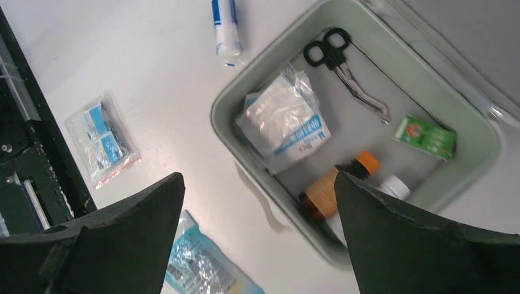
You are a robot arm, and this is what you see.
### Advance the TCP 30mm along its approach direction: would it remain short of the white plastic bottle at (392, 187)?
yes

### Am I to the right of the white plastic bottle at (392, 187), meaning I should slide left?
no

